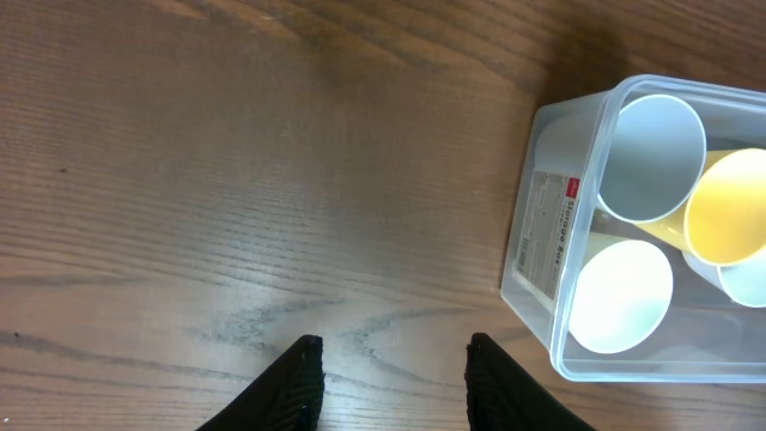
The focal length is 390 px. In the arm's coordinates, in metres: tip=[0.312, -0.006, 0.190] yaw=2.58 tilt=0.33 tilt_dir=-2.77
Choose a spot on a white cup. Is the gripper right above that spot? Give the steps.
White cup: pixel (624, 292)
Where the gripper would land: (331, 210)
Gap right in the picture ~ 0.179 m
Gap up in the picture ~ -0.043 m
Picture right, in the arm's axes = (cos(yaw), sin(yaw)) = (cos(2.58), sin(2.58)) = (-0.846, 0.533)
Picture up, in the arm's axes = (-sin(yaw), cos(yaw)) = (-0.533, -0.846)
Move = gap right * picture right + gap up * picture up = 0.179 * (-0.846, 0.533) + (-0.043) * (-0.533, -0.846) = (-0.129, 0.132) m
Target = tip + move = (0.312, -0.006) + (-0.129, 0.132) = (0.183, 0.126) m
Distance to move = sqrt((-0.129)**2 + 0.132**2) = 0.185 m
Lined up (within 0.02 m)? 0.185 >= 0.02, so no
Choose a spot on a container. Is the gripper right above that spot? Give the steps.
Container: pixel (703, 347)
Where the gripper would land: (331, 210)
Gap right in the picture ~ 0.371 m
Gap up in the picture ~ -0.152 m
Picture right, in the arm's axes = (cos(yaw), sin(yaw)) = (cos(2.58), sin(2.58)) = (-0.846, 0.533)
Picture up, in the arm's axes = (-sin(yaw), cos(yaw)) = (-0.533, -0.846)
Move = gap right * picture right + gap up * picture up = 0.371 * (-0.846, 0.533) + (-0.152) * (-0.533, -0.846) = (-0.233, 0.326) m
Target = tip + move = (0.312, -0.006) + (-0.233, 0.326) = (0.079, 0.320) m
Distance to move = sqrt((-0.233)**2 + 0.326**2) = 0.401 m
Lined up (within 0.02 m)? 0.401 >= 0.02, so no
